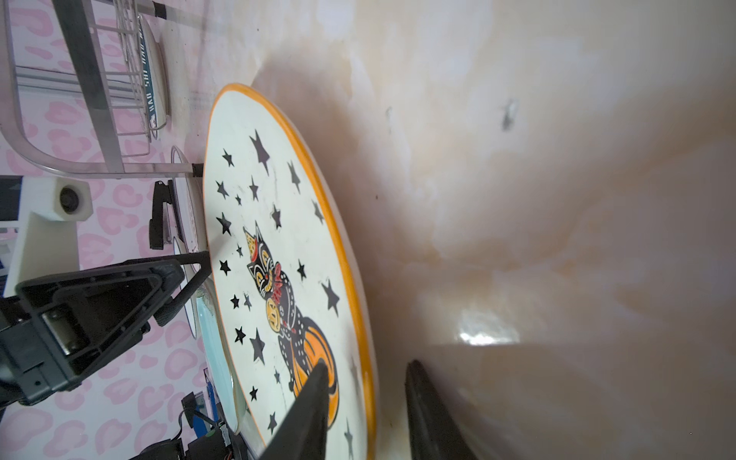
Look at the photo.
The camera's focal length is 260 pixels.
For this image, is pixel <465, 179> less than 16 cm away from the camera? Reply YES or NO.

YES.

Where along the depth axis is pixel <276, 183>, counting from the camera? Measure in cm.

Approximately 13.0 cm.

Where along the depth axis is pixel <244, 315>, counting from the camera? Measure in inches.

Looks like 8.3 in.

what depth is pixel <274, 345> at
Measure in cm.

17.7 cm from the camera.

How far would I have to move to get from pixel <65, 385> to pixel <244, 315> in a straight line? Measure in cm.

Somewhere around 10.3 cm.

